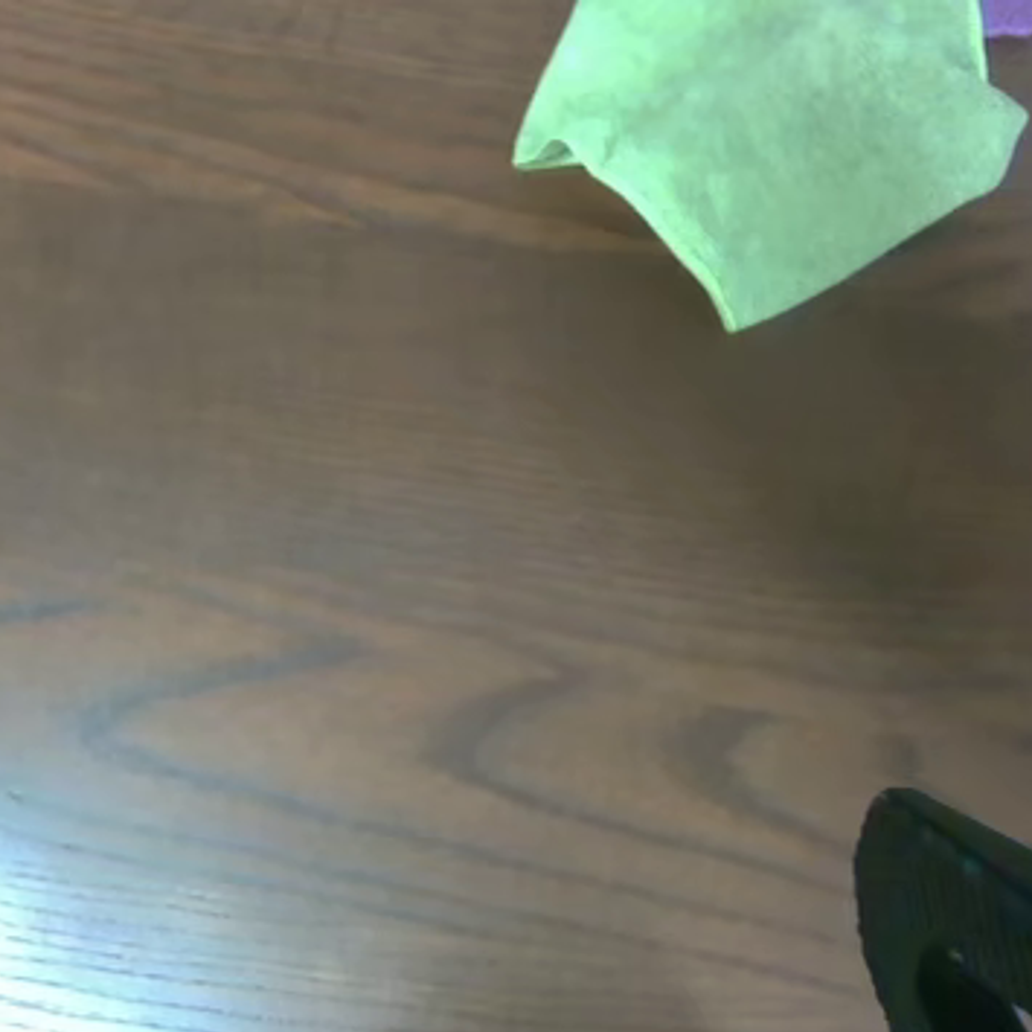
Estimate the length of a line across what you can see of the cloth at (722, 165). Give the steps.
Real size ~ 19.9 cm
Endpoints: (516, 165), (1007, 165)
Size in the image = 1007 - 516 = 491 px
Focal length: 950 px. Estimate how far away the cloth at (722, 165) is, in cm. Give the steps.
Distance = focal length * real size / size in the image = 950 * 19.9 / 491 = 38.5 cm
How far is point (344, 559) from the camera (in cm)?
37.6
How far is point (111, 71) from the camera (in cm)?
42.4
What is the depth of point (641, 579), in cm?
37.5
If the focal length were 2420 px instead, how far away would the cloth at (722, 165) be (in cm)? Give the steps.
Distance = focal length * real size / size in the image = 2420 * 19.9 / 491 = 98.1 cm
